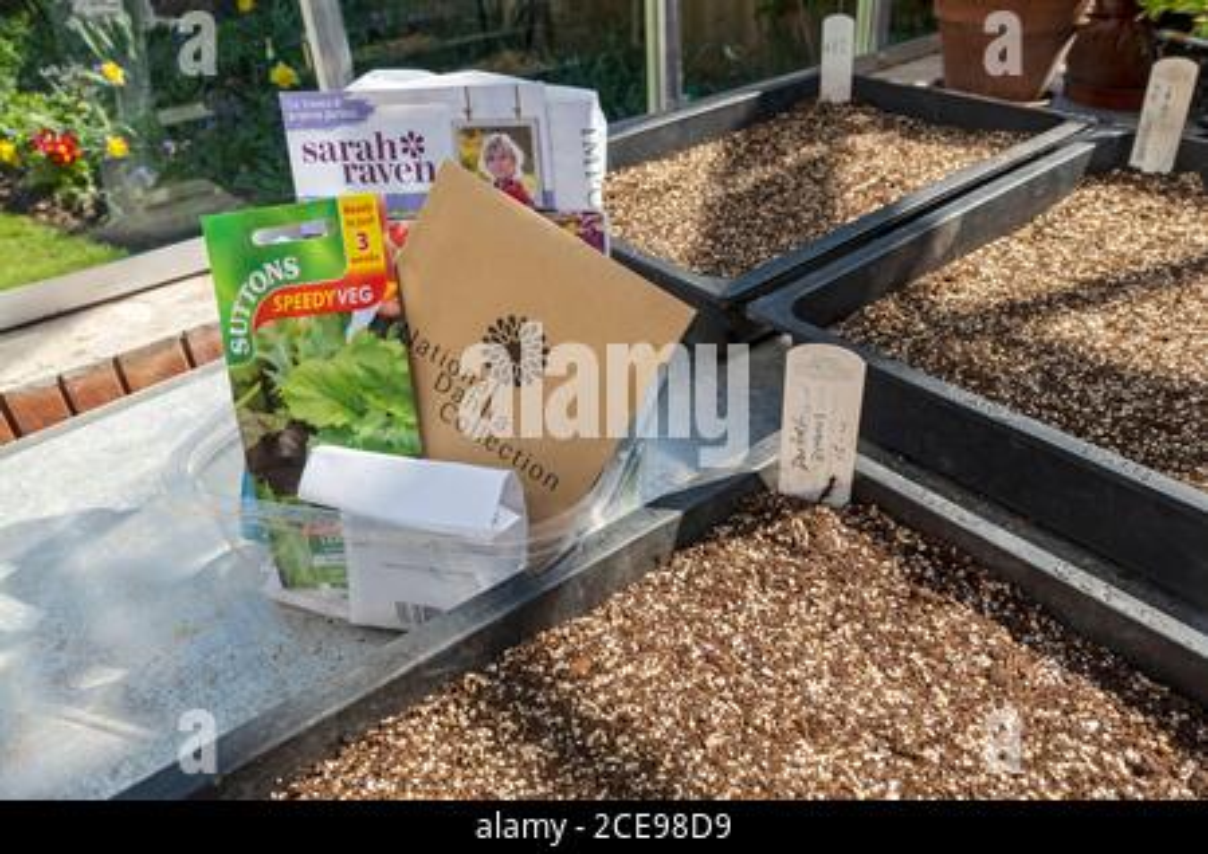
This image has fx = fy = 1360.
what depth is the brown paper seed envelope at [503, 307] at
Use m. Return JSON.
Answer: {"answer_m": 0.508}
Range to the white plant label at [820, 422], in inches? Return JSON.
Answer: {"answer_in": 20.8}
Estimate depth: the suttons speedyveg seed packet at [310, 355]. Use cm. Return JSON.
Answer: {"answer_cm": 50.9}
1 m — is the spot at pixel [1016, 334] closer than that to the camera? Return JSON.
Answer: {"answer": true}
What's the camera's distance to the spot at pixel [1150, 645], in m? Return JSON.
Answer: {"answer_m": 0.476}
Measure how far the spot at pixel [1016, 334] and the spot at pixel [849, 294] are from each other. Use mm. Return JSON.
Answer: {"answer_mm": 85}
